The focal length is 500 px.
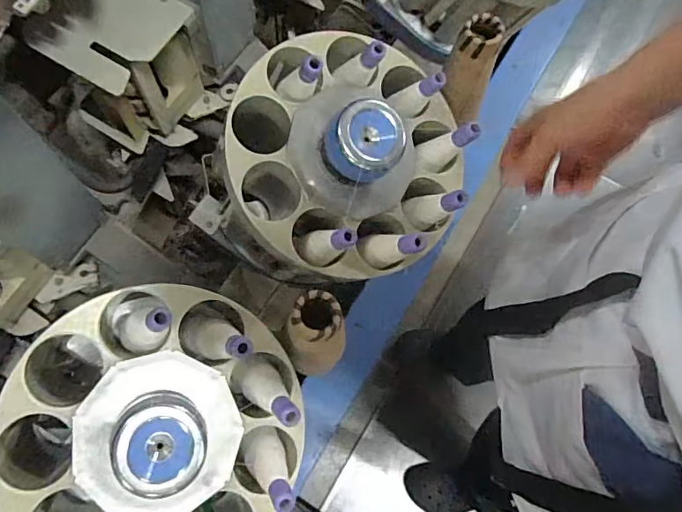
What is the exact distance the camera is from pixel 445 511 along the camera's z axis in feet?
3.598

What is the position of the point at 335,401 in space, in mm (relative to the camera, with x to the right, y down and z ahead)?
(-12, 282, 965)

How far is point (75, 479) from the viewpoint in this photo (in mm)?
383

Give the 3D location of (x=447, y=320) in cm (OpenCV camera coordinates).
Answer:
(25.9, 15.7, 124.8)

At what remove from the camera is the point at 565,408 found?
0.434 meters

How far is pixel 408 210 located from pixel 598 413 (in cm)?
25.6

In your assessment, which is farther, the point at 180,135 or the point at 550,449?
the point at 180,135

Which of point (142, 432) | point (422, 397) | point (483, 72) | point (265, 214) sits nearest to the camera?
point (142, 432)

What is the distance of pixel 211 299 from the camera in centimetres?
43.6

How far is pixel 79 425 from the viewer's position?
1.266 ft

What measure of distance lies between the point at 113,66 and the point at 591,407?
55.6 centimetres

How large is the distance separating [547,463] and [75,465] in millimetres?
416

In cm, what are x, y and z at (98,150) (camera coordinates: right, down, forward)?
(-39.0, -16.9, 76.3)

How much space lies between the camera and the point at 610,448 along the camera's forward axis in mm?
381

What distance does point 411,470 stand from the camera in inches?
46.08

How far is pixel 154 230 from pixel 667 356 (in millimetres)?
803

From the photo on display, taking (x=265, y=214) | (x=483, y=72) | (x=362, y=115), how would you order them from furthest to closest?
(x=265, y=214) → (x=483, y=72) → (x=362, y=115)

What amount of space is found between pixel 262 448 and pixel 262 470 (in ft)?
0.062

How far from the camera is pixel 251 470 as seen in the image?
17.92 inches

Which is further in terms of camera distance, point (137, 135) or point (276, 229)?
point (137, 135)

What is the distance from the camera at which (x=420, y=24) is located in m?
0.737

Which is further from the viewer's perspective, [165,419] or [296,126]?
[296,126]

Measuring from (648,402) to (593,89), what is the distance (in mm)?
246
